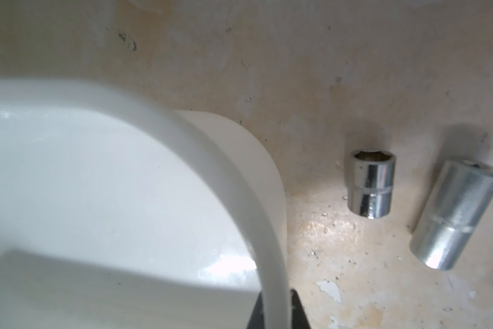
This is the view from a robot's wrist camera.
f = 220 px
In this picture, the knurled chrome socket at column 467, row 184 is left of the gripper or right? Right.
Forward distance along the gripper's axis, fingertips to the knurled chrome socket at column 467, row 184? 0.7 in.
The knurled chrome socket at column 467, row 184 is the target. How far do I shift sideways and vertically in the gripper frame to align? 3.1 in right / 1.8 in up.
